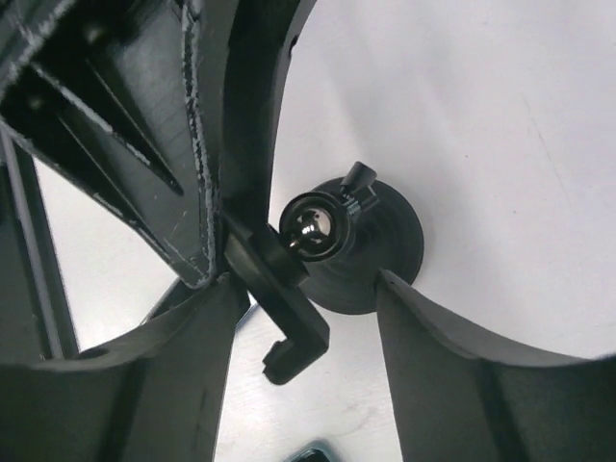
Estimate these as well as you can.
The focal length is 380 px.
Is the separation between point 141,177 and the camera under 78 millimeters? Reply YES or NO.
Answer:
NO
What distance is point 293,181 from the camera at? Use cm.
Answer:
32.6 centimeters
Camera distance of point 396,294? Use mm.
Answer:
117 millimeters
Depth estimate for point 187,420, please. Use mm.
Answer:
91 millimeters
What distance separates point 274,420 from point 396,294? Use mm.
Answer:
248 millimeters
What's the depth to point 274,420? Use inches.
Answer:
12.4 inches
